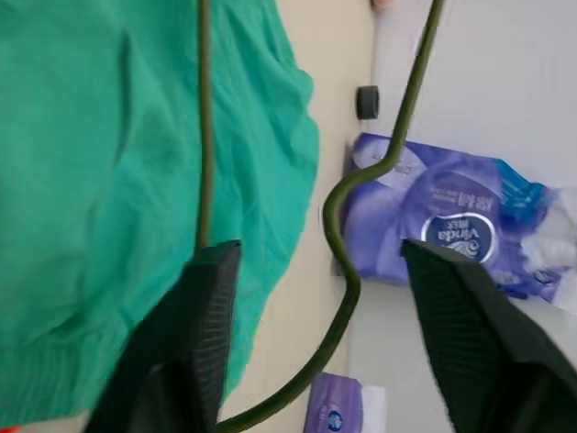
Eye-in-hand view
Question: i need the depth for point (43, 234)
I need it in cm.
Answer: About 12.8 cm.

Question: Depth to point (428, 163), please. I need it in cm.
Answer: About 55.9 cm.

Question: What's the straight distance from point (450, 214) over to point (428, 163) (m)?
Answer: Estimated: 0.084 m.

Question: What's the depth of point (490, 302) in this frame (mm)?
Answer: I'd say 69 mm.

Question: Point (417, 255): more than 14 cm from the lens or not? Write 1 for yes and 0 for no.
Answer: 0

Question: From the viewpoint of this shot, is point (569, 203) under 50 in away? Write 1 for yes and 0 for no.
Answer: 1

